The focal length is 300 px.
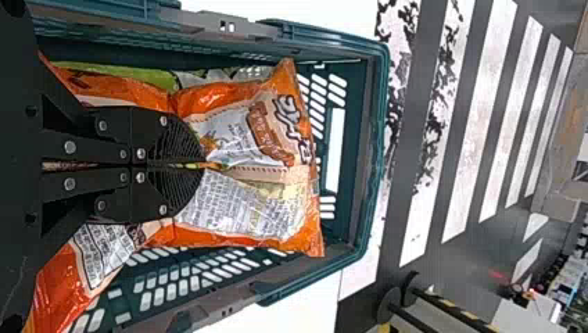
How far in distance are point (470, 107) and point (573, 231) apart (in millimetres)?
9385

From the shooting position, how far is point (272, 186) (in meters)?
0.247

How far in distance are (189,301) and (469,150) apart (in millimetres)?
3112

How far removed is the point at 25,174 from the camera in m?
0.111

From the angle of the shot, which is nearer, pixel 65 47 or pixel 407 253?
pixel 65 47

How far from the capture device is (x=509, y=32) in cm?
280.2

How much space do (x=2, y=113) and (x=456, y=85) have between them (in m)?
2.702

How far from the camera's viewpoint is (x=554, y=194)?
543.8cm

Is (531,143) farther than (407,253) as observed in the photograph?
Yes

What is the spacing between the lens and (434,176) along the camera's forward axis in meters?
2.451

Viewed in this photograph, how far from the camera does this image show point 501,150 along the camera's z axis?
3.431m

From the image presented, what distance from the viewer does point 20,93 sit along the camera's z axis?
11.1 centimetres

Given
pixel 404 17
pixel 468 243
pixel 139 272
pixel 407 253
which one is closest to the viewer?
pixel 139 272

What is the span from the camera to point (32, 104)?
0.115 metres

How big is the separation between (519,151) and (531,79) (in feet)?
3.110

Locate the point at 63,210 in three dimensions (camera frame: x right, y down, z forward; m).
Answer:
(-0.110, 0.021, 0.142)

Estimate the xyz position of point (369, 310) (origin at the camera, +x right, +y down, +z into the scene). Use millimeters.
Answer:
(572, 1102, 2270)
